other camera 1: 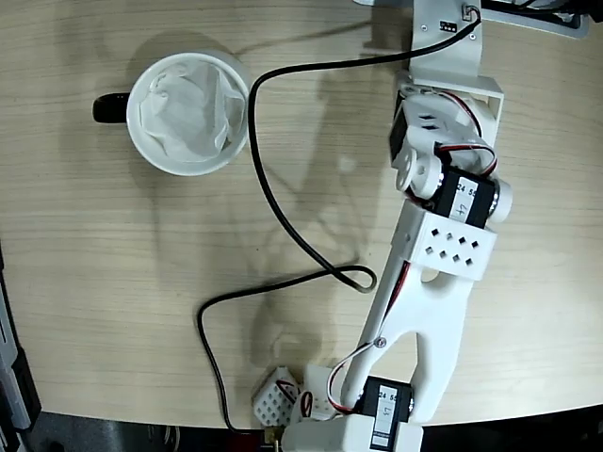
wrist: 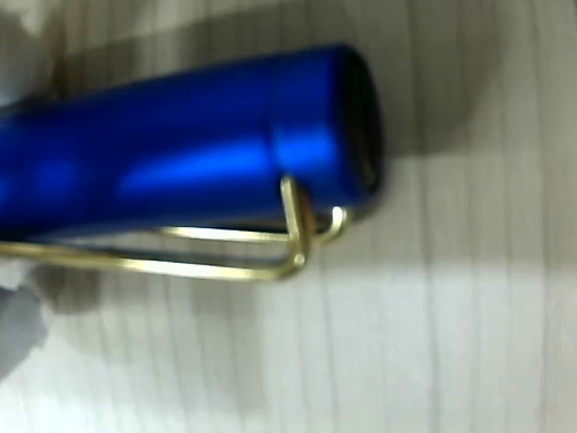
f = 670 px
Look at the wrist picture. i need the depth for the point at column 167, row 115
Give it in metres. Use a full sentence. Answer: Measured from the camera, the point at column 167, row 115 is 0.052 meters away.
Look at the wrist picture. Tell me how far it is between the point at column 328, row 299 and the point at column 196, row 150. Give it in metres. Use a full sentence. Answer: The distance of the point at column 328, row 299 from the point at column 196, row 150 is about 0.019 meters.
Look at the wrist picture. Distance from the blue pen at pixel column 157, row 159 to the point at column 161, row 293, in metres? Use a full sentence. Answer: A string stretched from the point at column 161, row 293 to the blue pen at pixel column 157, row 159 would measure 0.020 meters.
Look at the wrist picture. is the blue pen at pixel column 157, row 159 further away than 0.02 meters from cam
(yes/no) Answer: Yes.
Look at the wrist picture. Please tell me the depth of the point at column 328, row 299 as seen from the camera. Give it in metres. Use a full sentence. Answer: The point at column 328, row 299 appears at a camera distance of 0.061 meters.
